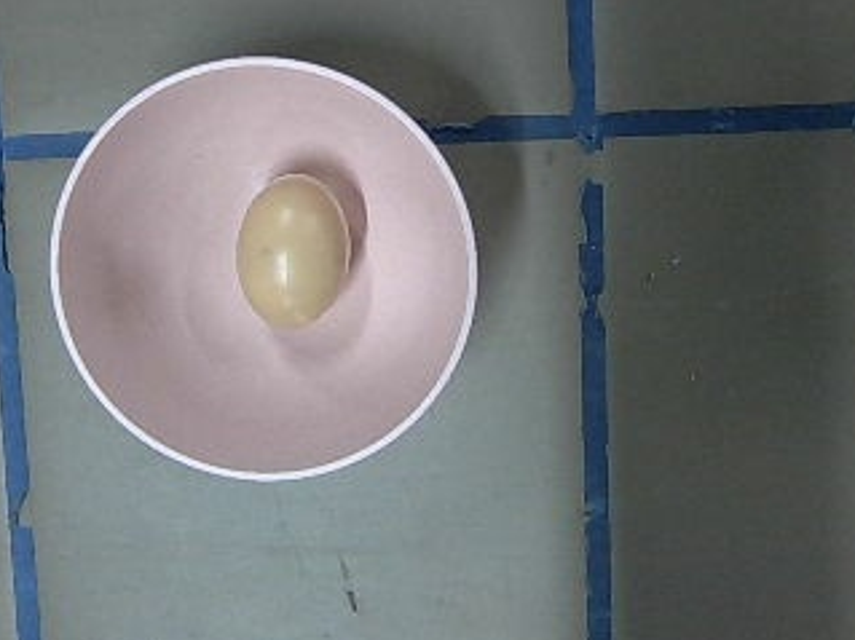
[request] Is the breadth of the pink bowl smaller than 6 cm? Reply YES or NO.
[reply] NO
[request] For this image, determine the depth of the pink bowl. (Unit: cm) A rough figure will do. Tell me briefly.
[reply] The camera sees the pink bowl at a depth of 48 cm.
